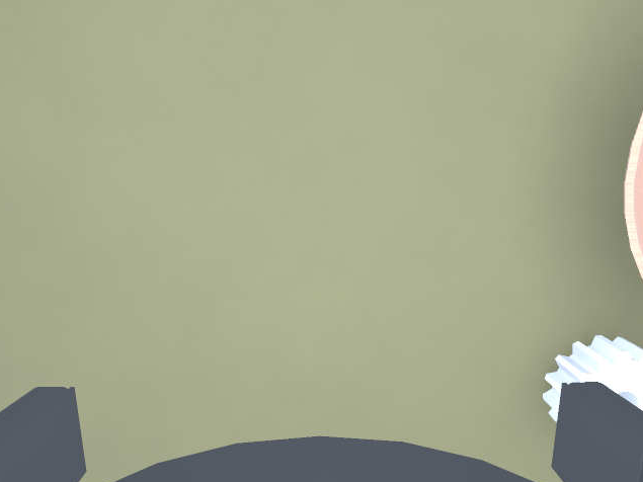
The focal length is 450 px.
shift to point the fingers at pixel column 213, row 296: left: 5 cm, up: 0 cm
range to the gear: 18 cm
TCP approach distance pixel column 515, row 212: 10 cm
alignment offset from the tool axis to pixel column 515, row 212: right: 8 cm, up: 4 cm
end effector centering move for pixel column 462, row 102: right: 6 cm, up: 8 cm
